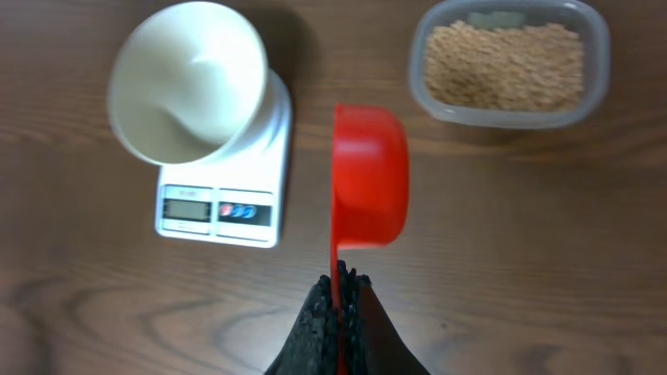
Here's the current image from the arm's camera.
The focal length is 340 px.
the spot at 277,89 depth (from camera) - 0.378m
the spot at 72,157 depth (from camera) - 0.460m
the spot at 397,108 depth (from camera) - 0.383m
